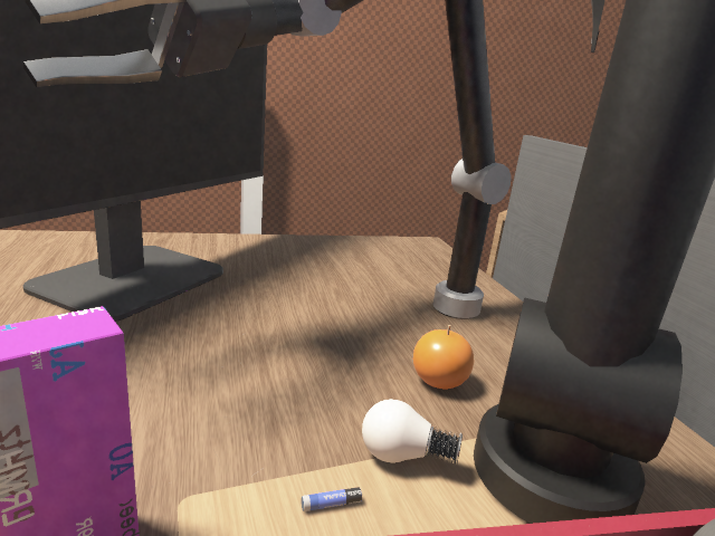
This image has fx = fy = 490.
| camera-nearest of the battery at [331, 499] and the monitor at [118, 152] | the battery |
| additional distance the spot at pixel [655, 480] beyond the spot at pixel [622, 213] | 12.6 cm |
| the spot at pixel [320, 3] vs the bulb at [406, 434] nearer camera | the bulb at [406, 434] |
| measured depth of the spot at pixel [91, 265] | 71.0 cm |
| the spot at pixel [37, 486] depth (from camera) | 25.8 cm |
